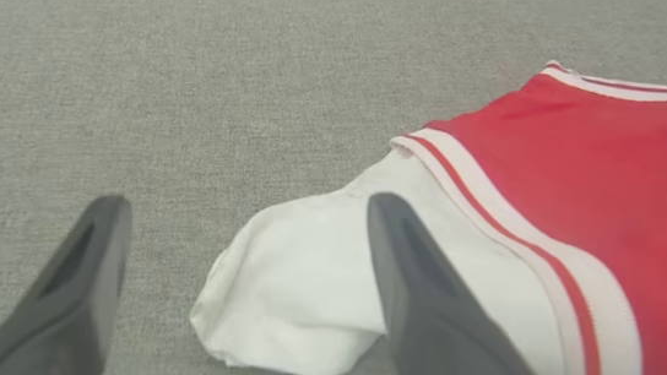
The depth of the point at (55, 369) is 7.0 cm.
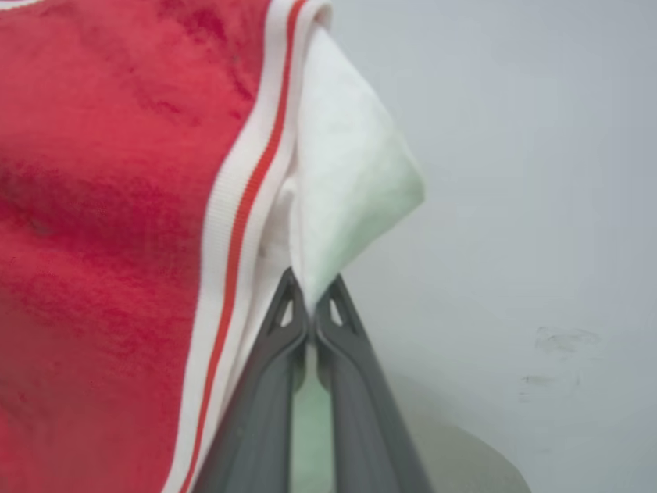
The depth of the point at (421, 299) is 63.8 cm.
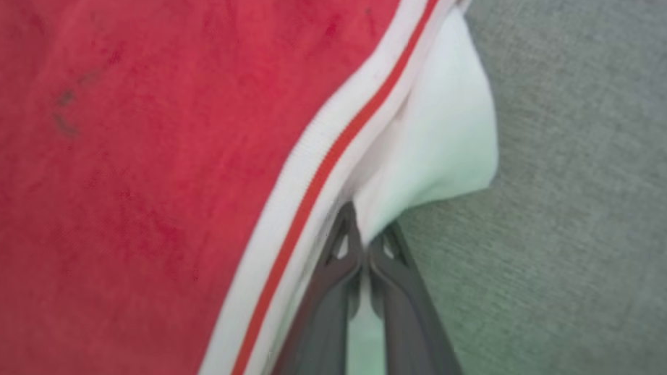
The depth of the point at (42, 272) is 10.5 cm.
